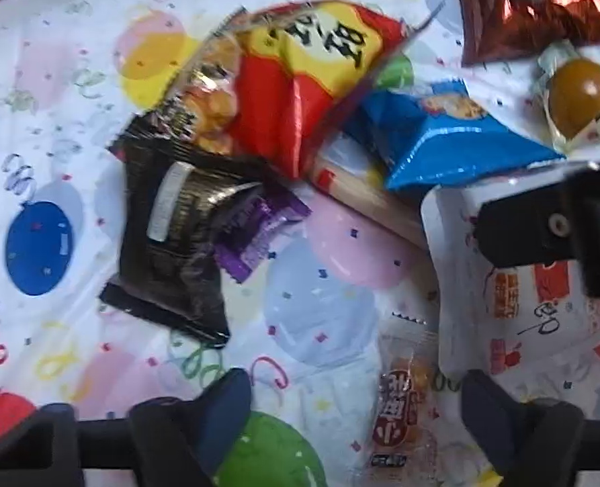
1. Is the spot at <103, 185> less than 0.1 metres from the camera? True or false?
false
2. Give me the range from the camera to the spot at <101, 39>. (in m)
0.254 metres
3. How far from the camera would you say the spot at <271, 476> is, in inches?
6.7 inches
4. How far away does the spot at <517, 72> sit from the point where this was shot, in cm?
24.0 centimetres
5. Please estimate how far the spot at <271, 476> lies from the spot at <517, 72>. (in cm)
23.0 centimetres
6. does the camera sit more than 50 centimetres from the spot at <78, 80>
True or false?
false
